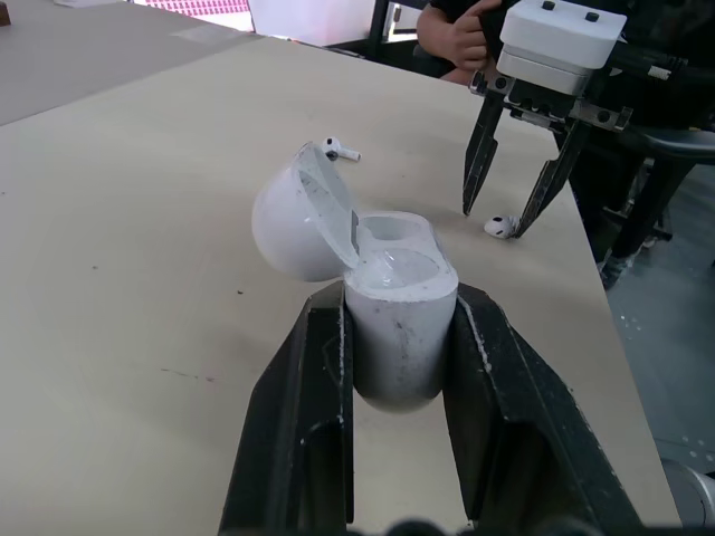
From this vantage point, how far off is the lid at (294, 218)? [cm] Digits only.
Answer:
6.7
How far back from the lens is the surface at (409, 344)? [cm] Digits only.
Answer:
7.3
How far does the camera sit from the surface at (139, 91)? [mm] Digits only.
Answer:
352
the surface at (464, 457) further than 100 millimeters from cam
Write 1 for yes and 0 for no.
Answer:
0
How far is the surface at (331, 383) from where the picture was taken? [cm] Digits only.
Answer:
6.3
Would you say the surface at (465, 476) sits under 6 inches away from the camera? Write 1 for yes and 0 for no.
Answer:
1
